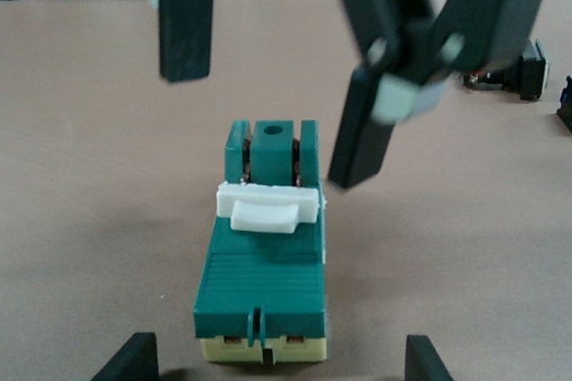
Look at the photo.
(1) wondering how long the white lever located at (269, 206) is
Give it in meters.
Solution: 0.04 meters, roughly.
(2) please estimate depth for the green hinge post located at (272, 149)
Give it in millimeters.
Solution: Approximately 184 millimeters.
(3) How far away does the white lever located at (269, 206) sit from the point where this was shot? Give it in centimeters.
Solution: About 16 centimeters.
